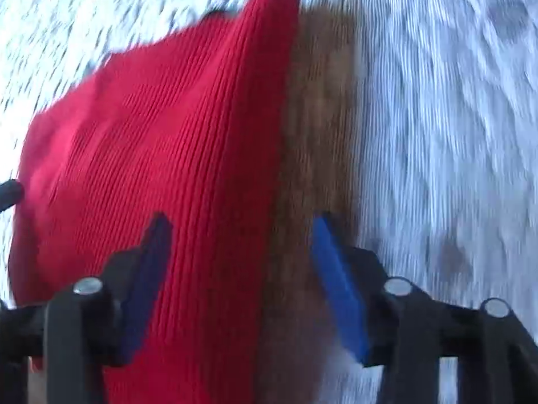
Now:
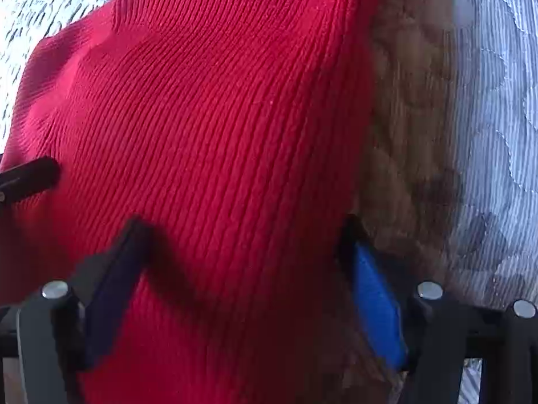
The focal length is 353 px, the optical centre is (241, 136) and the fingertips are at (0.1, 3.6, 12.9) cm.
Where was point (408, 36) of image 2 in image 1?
[312, 96]
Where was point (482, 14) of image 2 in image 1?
[374, 69]
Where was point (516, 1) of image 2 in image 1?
[403, 52]
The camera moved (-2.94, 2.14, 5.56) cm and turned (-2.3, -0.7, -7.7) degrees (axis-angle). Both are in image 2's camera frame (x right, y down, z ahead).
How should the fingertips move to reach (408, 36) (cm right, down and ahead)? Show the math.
In image 1: (312, 96)
Lens distortion: too large to triangulate
Depth ~ 14.0 cm
Right of the camera ~ 7.4 cm
Down from the camera ~ -4.4 cm
Offset = (right, down, depth) - fingertips = (7.4, -4.4, 14.0) - (0.1, 3.6, 12.9) = (7.3, -8.0, 1.1) cm
Between the fingers? no
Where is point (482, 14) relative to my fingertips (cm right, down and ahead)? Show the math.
In image 1: (374, 69)
Lens distortion: too large to triangulate
Depth ~ 12.6 cm
Right of the camera ~ 11.1 cm
Down from the camera ~ -5.6 cm
Offset = (right, down, depth) - fingertips = (11.1, -5.6, 12.6) - (0.1, 3.6, 12.9) = (11.0, -9.2, -0.3) cm
Between the fingers? no
